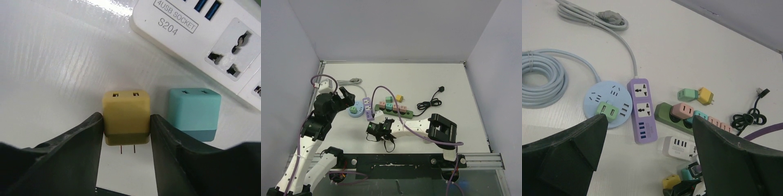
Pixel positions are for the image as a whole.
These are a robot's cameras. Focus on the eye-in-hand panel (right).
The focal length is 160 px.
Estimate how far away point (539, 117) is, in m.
0.321
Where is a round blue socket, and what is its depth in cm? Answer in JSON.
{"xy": [615, 93], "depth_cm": 36.9}
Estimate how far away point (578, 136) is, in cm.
9.4
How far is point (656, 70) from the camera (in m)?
0.465
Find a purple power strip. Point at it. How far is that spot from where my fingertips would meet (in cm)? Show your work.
Where the fingertips would meet: pixel (649, 117), depth ~ 15.0 cm
Purple power strip: pixel (642, 110), depth ~ 38.7 cm
Ahead = object depth - fingertip depth = 38.7 - 15.0 = 23.7 cm
Right of the fingertips ~ -2.4 cm
Down from the fingertips ~ 1.0 cm
Straight-line distance = sqrt(ahead**2 + right**2 + down**2) = sqrt(23.7**2 + (-2.4)**2 + 1.0**2) = 23.8 cm
